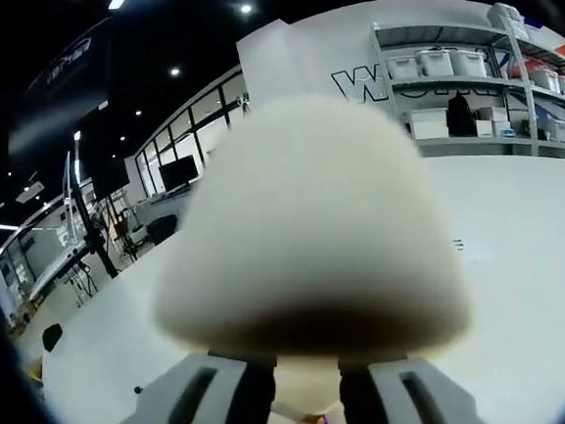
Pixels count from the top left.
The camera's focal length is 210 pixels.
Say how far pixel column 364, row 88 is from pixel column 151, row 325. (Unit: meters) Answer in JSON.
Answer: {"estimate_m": 2.52}
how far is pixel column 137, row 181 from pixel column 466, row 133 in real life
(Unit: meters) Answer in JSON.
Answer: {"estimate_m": 7.00}
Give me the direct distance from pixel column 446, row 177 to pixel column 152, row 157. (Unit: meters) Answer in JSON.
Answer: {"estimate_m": 6.11}
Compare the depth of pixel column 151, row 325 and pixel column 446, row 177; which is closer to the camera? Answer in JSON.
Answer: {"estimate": "pixel column 151, row 325"}
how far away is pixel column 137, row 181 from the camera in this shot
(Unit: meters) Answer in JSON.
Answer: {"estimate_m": 4.91}
